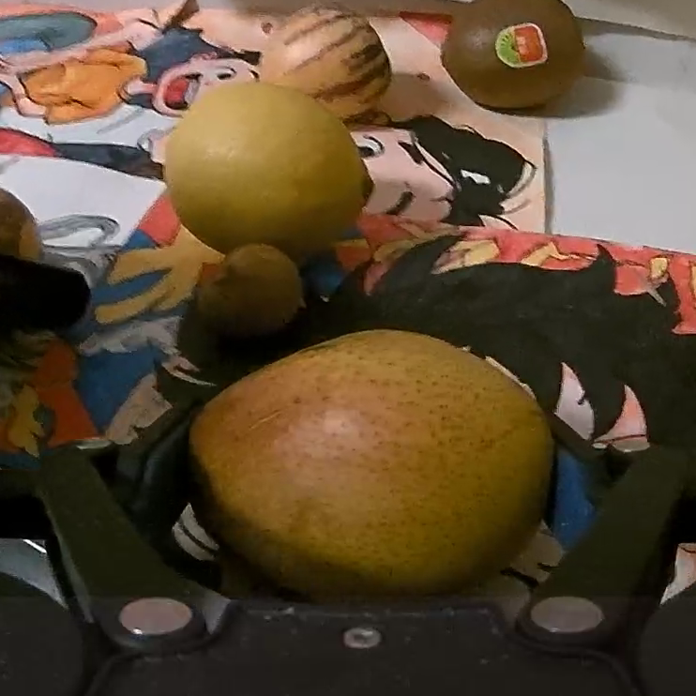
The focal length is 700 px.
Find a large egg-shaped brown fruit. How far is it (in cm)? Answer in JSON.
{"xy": [513, 49], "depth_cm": 28.6}
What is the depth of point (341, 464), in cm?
9.9
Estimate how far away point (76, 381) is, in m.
0.184
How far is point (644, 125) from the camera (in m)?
0.305
